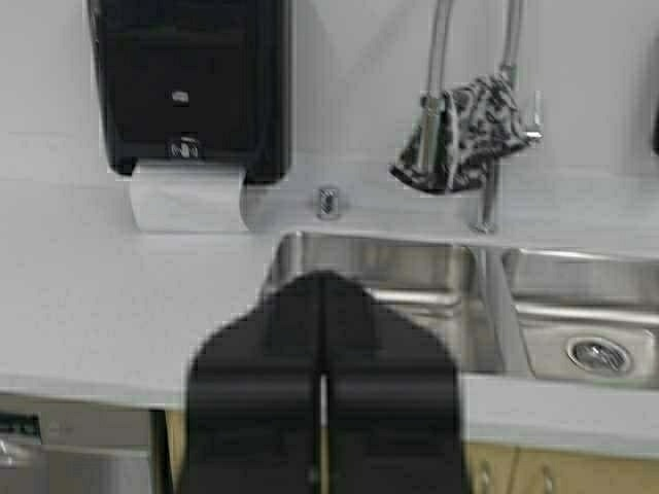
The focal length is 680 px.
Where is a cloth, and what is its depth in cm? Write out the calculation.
Position in the image: (481, 129)
Opposite edges: (409, 186), (513, 96)
Apparent size = sqrt((513 - 409)**2 + (186 - 96)**2) = 138 px
Physical size ~ 21.3 cm
Distance = focal length * physical size / apparent size = 680 * 21.3 / 138 = 105.0 cm
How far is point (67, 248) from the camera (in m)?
1.10
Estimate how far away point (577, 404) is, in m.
0.80
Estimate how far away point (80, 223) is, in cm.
118.1
